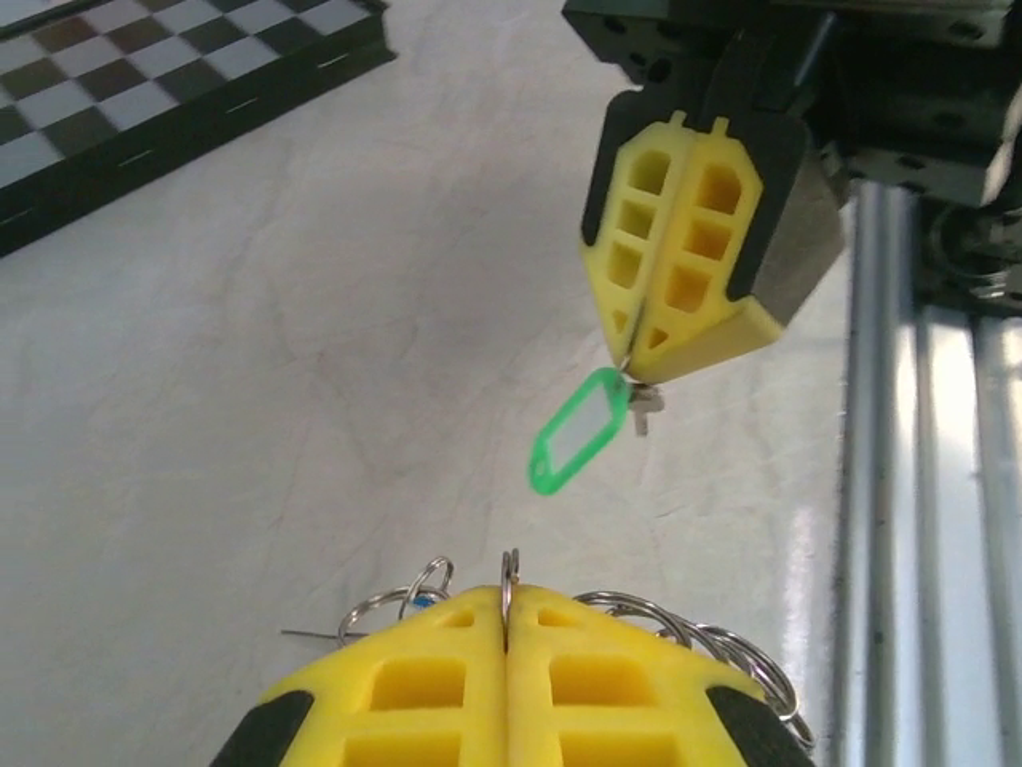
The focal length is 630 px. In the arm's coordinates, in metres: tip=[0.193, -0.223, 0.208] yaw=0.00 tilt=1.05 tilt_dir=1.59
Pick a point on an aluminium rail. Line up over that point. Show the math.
Aluminium rail: pixel (895, 480)
Where the gripper would land: (520, 740)
Gap right in the picture ≈ 0.187 m
Gap up in the picture ≈ 0.111 m
Picture right, in the arm's axes = (cos(yaw), sin(yaw)) = (cos(0.00), sin(0.00)) = (1.000, 0.000)
Picture up, in the arm's axes = (-sin(yaw), cos(yaw)) = (0.000, 1.000)
Move = gap right × picture right + gap up × picture up = 0.187 × (1.000, 0.000) + 0.111 × (0.000, 1.000) = (0.187, 0.111) m
New position = tip + move = (0.193, -0.223) + (0.187, 0.111) = (0.380, -0.112) m
Length of the move = √(0.187² + 0.111²) = 0.217 m
Lined up already (within 0.02 m)? 0.217 ≥ 0.02, so no
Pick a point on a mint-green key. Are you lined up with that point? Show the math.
Mint-green key: pixel (580, 432)
Where the gripper would land: (520, 740)
Gap right in the picture ≈ 0.019 m
Gap up in the picture ≈ 0.065 m
Picture right, in the arm's axes = (cos(yaw), sin(yaw)) = (cos(0.00), sin(0.00)) = (1.000, 0.000)
Picture up, in the arm's axes = (-sin(yaw), cos(yaw)) = (0.000, 1.000)
Move = gap right × picture right + gap up × picture up = 0.019 × (1.000, 0.000) + 0.065 × (0.000, 1.000) = (0.019, 0.065) m
New position = tip + move = (0.193, -0.223) + (0.019, 0.065) = (0.212, -0.158) m
Length of the move = √(0.019² + 0.065²) = 0.068 m
Lined up (within 0.02 m)? 0.068 ≥ 0.02, so no
